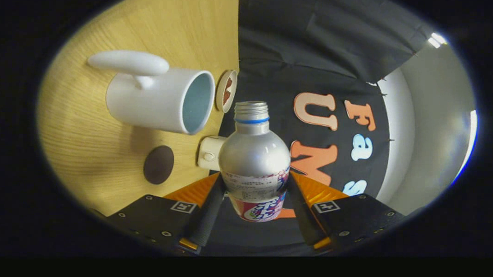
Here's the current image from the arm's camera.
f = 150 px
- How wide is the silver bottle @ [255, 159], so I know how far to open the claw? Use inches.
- 2.3 inches
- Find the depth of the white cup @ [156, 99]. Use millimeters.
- 93 millimeters
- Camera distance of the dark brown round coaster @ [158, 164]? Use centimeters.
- 22.1 centimeters
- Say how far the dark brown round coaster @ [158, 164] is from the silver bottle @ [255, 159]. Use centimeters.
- 21.2 centimeters
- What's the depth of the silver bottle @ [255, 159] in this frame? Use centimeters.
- 10.6 centimeters
